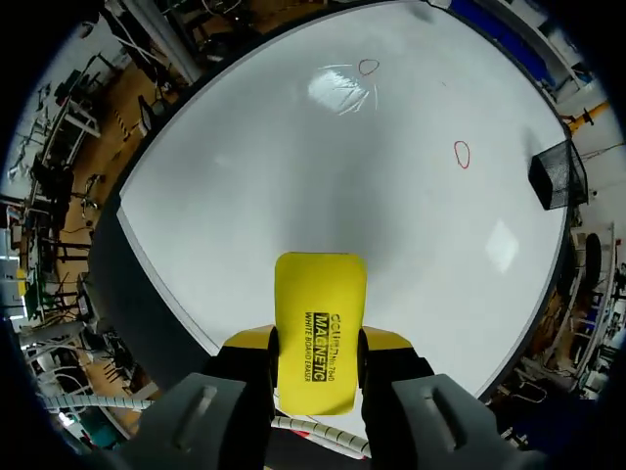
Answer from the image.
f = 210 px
The yellow block eraser near x=318, y=323 lies at roughly 99 mm from the camera.
From the lens, the point at x=433, y=101 is about 185 mm away.
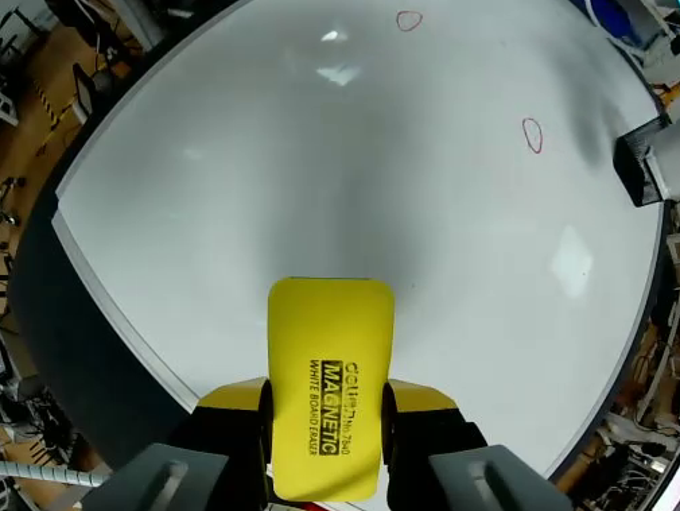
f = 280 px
The yellow eraser near x=327, y=382 lies at roughly 101 mm from the camera.
From the lens, the point at x=278, y=254 is about 179 mm away.
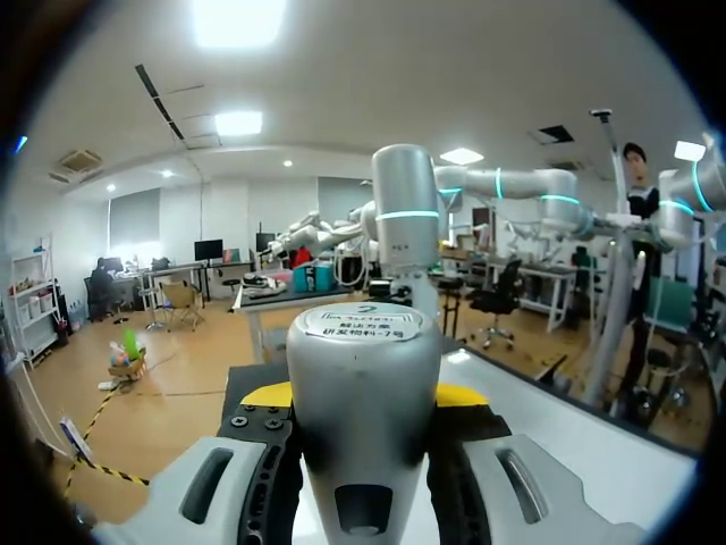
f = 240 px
The probe near x=363, y=376 lies at roughly 65 mm from the camera.
From the lens, the point at x=242, y=140 is about 2754 mm away.
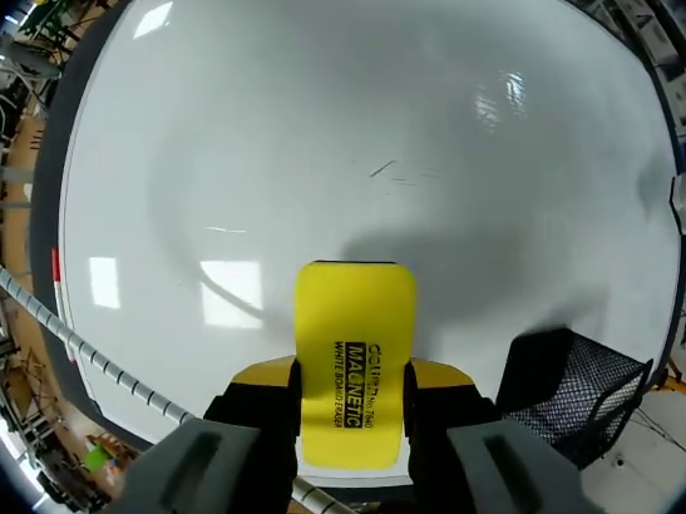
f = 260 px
The eraser near x=356, y=359 lies at roughly 101 mm from the camera.
From the lens, the board near x=321, y=90 is about 152 mm away.
